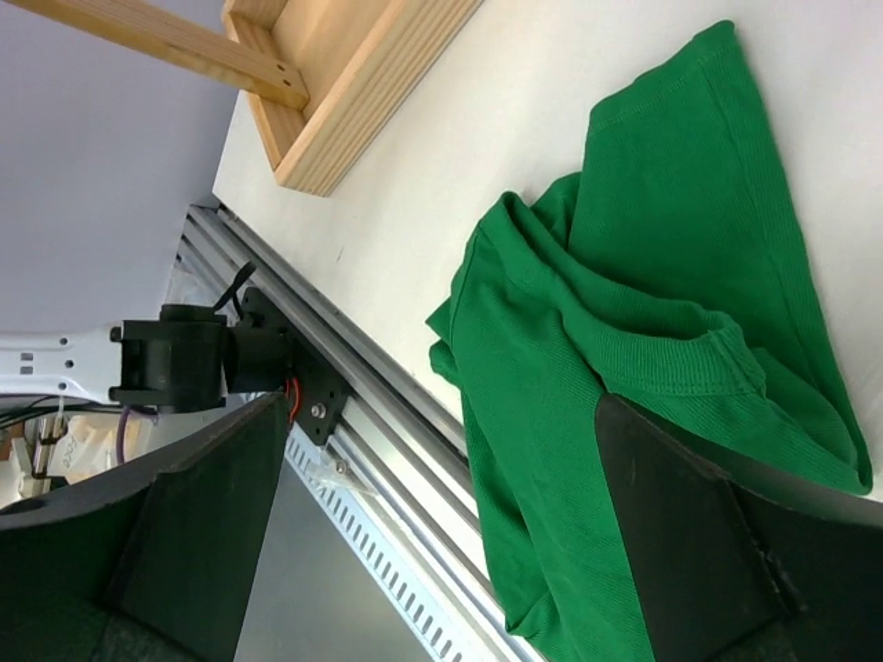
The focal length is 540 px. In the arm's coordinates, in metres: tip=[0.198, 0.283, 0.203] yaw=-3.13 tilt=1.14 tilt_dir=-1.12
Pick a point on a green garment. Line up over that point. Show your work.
Green garment: pixel (651, 283)
Where the gripper would land: (685, 397)
Error right in the image ≈ -0.007 m
Error up in the image ≈ 0.061 m
Image right, in the arm's axes = (cos(yaw), sin(yaw)) = (cos(-3.13), sin(-3.13)) = (-1.000, -0.012)
Image up, in the arm's axes = (-sin(yaw), cos(yaw)) = (0.012, -1.000)
Move = error right · image right + error up · image up = -0.007 · (-1.000, -0.012) + 0.061 · (0.012, -1.000) = (0.008, -0.061) m
New position = tip + move = (0.198, 0.283) + (0.008, -0.061) = (0.206, 0.222) m
Length of the move = √(0.008² + (-0.061)²) = 0.062 m
Lined up before moving (within 0.02 m)? 0.062 ≥ 0.02, so no
